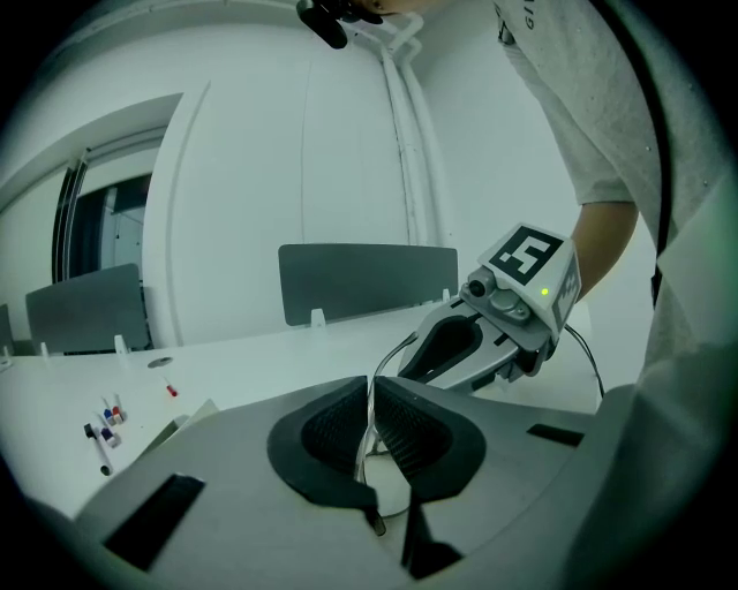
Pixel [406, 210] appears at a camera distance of 825 millimeters.
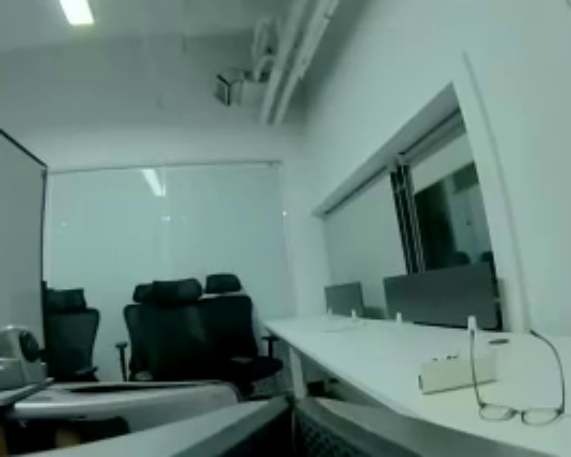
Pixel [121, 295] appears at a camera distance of 2777 millimeters.
